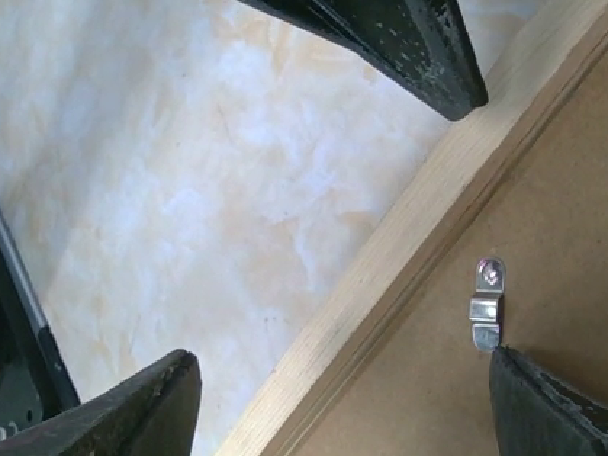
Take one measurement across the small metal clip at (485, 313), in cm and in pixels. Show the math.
Real size ~ 2.3 cm
Edge pixels: (482, 350), (490, 259)
Size in pixels = sqrt((490 - 482)**2 + (350 - 259)**2) = 91 px
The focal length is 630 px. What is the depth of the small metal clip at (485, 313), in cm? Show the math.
Depth = focal length * real size / size in pixels = 630 * 2.3 / 91 = 15.9 cm
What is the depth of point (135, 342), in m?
0.278
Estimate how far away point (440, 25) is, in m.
0.120
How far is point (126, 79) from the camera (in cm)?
29.1
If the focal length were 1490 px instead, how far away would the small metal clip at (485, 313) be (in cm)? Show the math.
Depth = focal length * real size / size in pixels = 1490 * 2.3 / 91 = 37.7 cm
